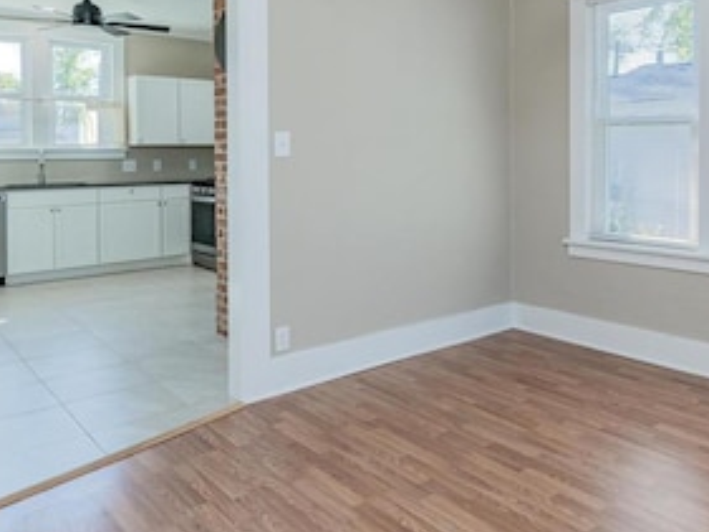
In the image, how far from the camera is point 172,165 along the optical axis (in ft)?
27.0

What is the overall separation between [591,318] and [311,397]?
1810mm

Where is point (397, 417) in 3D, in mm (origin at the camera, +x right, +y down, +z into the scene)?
(232, 688, 3297)

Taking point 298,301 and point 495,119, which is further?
point 495,119

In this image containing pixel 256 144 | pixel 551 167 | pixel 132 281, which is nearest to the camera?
pixel 256 144

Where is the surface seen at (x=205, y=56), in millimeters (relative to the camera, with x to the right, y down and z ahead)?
(-1704, -2524, 8165)

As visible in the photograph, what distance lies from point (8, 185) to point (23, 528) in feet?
17.7

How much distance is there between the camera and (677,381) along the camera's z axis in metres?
3.50

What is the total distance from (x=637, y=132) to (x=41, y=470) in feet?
11.1

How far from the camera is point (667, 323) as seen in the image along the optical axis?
12.2 feet

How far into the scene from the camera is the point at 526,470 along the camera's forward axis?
2686 millimetres

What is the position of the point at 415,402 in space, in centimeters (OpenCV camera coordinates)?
(33, 66, 347)

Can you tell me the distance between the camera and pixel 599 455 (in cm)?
275

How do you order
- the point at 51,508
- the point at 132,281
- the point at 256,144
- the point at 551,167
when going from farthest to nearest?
1. the point at 132,281
2. the point at 551,167
3. the point at 256,144
4. the point at 51,508

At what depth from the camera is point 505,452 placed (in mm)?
2852

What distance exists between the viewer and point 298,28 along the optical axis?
3532 millimetres

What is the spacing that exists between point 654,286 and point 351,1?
2.38m

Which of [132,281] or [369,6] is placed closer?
[369,6]

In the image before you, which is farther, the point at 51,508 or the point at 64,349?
the point at 64,349

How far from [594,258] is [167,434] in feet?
8.41

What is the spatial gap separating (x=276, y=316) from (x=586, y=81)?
2.33m

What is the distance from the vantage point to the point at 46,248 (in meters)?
6.97

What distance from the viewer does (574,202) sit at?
13.7ft
